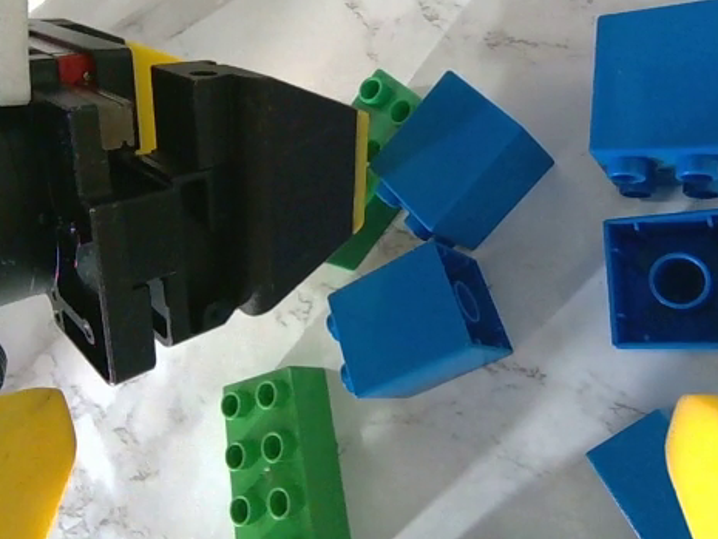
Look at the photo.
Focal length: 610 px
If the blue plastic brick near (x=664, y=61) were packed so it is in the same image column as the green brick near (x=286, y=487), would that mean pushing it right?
no
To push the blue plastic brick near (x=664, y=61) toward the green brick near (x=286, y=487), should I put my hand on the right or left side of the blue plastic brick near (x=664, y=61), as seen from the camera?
right
